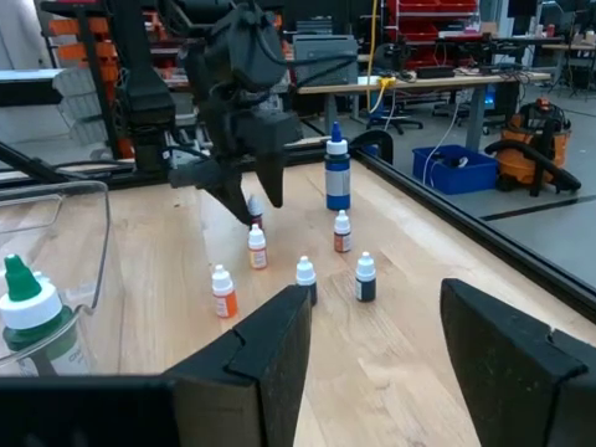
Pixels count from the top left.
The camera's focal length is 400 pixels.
What's the distance from my viewpoint to the point at (x=411, y=158), in millimeters? -> 3559
How much farther from the viewer is the point at (x=569, y=46) than the point at (x=424, y=220), in millimeters? -> 3788
Roughly how far is the point at (x=273, y=365) from the point at (x=569, y=46) in the actual scene, in millimeters? -> 5685
Quick check: how far is the point at (x=411, y=158) from the point at (x=232, y=363), in millimeters? -> 3703
How far does the point at (x=543, y=116) lie from the point of view of this shot, in millimeters? -> 2721
camera to the point at (x=273, y=365) distance pls
In millimeters, please. -> 64
The point at (x=352, y=242) is how far from the camera, in millimeters? -> 481
